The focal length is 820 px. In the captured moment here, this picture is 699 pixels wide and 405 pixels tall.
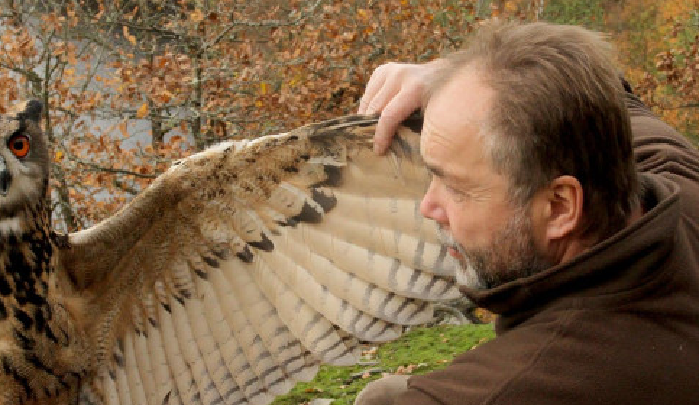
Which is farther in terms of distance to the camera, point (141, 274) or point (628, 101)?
point (141, 274)

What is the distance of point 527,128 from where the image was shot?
1.58m

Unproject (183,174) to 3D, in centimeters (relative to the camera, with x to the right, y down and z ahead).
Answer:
(-54, -9, 268)

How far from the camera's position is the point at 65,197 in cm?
920

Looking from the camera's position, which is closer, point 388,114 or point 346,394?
point 388,114

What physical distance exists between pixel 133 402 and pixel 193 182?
102cm

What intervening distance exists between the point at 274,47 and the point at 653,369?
39.3 feet

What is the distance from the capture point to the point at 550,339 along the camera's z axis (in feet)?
4.94

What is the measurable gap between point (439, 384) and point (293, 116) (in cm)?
786

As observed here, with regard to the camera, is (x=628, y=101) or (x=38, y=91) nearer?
(x=628, y=101)

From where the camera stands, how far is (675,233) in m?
1.54

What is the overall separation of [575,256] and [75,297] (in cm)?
203

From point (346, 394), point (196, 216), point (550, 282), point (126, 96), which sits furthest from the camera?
point (126, 96)

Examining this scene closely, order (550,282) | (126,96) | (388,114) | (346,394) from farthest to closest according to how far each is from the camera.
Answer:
(126,96), (346,394), (388,114), (550,282)

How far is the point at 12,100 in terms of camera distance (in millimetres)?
9100

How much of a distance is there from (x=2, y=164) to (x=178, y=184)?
557 mm

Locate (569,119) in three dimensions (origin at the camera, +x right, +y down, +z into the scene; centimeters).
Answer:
(41, -16, 157)

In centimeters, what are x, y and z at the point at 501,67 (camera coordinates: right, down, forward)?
(30, -27, 164)

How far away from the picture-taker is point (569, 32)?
168cm

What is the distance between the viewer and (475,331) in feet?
22.0

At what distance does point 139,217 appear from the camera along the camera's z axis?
2.79m

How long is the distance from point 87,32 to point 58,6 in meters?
0.64

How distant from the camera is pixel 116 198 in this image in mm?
10477
